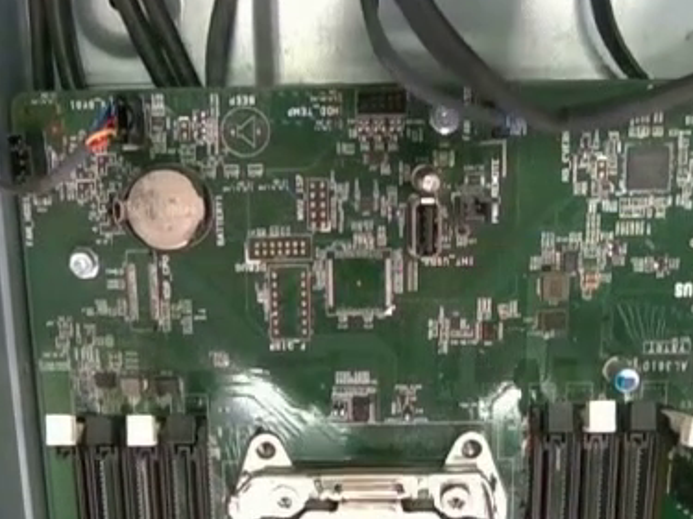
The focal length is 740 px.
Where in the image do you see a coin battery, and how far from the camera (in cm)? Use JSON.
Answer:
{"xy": [165, 209], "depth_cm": 18.4}

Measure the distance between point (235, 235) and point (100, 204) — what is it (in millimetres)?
36

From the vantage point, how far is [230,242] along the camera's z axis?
0.191 meters

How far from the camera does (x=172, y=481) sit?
0.650 feet

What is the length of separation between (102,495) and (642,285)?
6.16 inches

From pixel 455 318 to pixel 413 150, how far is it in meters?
0.045

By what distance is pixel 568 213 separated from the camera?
190 mm

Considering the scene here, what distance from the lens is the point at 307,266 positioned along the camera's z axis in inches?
7.56

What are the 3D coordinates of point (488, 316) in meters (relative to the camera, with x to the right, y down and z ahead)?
(0.037, 0.015, 0.193)

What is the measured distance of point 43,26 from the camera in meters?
0.198

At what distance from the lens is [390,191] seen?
18.9cm

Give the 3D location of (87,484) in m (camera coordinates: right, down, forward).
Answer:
(-0.070, 0.061, 0.195)

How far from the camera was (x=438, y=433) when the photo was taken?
19.8 centimetres

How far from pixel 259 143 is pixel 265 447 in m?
0.082

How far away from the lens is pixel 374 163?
188mm
